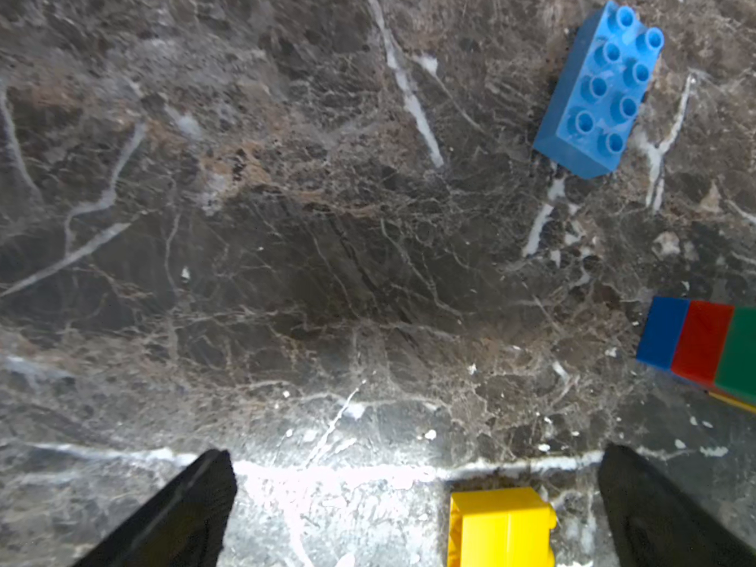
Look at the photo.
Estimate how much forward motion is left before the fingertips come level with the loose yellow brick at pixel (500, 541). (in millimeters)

Still 23 mm.

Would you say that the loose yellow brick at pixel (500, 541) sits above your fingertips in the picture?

No.

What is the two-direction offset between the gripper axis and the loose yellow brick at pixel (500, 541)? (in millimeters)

Shift 36 mm to the right and 78 mm down.

